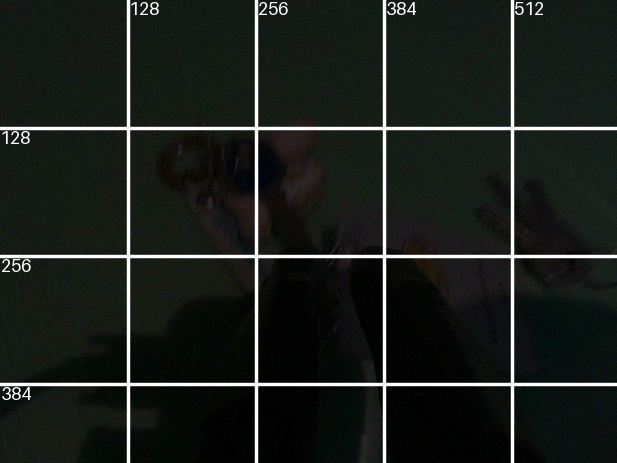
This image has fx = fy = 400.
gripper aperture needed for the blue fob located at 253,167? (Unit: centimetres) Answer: 1.9
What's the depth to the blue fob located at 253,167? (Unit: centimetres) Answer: 12.9
